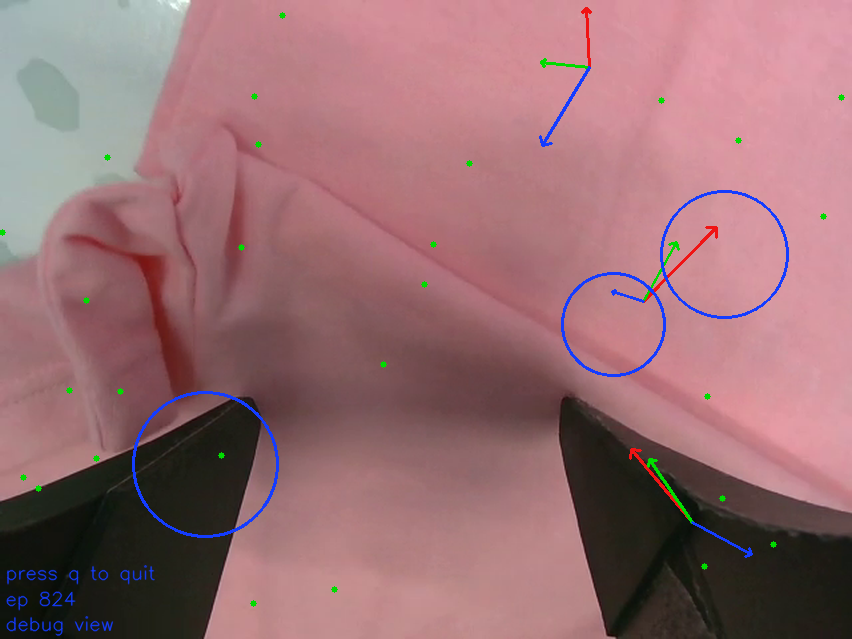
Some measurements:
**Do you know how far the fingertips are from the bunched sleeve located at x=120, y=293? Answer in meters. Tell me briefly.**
approx 0.082 m

